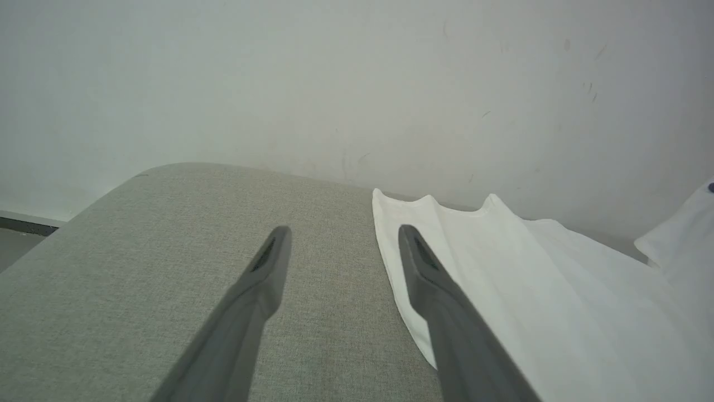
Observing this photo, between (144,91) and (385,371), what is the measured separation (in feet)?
1.96

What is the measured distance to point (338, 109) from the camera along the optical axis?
0.50 metres

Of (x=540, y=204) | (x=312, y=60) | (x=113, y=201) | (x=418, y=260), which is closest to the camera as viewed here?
(x=418, y=260)

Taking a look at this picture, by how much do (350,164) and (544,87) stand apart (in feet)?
1.24

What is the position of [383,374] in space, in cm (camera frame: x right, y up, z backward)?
(1.9, -12.0, -18.1)

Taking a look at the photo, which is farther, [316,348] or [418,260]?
[316,348]

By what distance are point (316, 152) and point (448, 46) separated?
11.75 inches

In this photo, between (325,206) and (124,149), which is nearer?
(325,206)

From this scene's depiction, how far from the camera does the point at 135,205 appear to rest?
0.29 meters

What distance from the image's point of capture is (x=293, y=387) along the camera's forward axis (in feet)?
0.55

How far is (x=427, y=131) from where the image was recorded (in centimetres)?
52.1

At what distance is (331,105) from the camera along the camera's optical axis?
499 mm

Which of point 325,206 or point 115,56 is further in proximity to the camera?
point 115,56

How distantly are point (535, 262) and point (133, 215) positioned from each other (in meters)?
0.43

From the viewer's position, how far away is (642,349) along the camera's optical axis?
0.701ft

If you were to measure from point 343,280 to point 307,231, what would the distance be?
74 millimetres

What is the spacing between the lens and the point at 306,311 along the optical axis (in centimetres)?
21.3

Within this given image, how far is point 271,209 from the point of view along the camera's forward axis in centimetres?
32.1

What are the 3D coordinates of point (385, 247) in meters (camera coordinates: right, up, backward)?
(0.032, -0.055, -0.283)

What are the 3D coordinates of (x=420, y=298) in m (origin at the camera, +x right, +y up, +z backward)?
(0.020, -0.032, -0.083)

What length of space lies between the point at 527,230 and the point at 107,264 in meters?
0.44

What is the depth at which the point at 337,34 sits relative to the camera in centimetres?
43.8

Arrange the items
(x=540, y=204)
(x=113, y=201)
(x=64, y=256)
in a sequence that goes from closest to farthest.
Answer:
(x=64, y=256) < (x=113, y=201) < (x=540, y=204)
